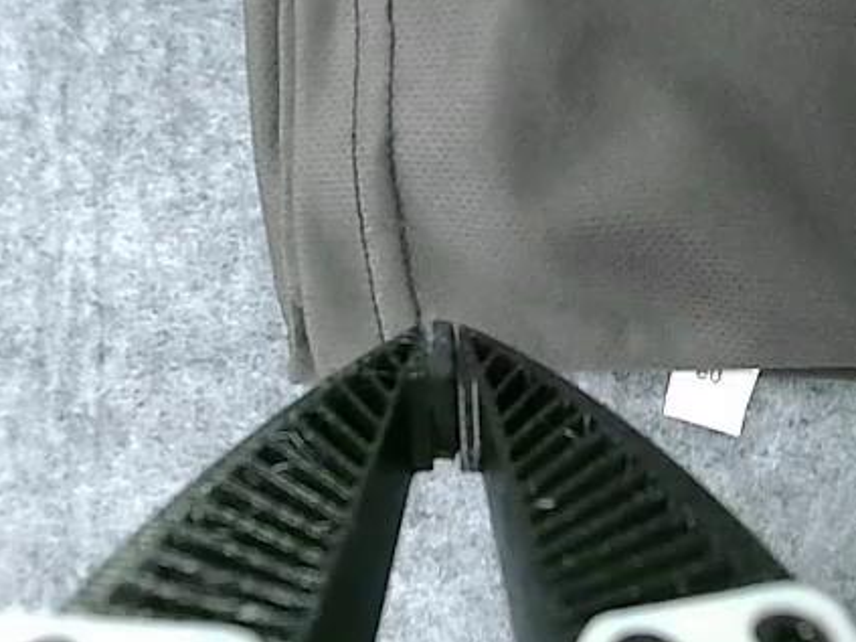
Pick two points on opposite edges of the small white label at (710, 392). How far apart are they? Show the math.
Actual span ~ 1.5 cm
Edges: (668, 380), (748, 404)
Span in pixels = sqrt((748 - 668)**2 + (404 - 380)**2) = 84 px
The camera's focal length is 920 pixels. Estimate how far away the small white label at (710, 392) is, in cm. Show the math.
Depth = focal length * actual span / span in pixels = 920 * 1.5 / 84 = 16.4 cm
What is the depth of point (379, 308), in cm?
15.5
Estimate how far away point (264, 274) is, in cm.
17.0
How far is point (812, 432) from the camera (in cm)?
16.9
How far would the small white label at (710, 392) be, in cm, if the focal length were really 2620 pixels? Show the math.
Depth = focal length * actual span / span in pixels = 2620 * 1.5 / 84 = 46.8 cm
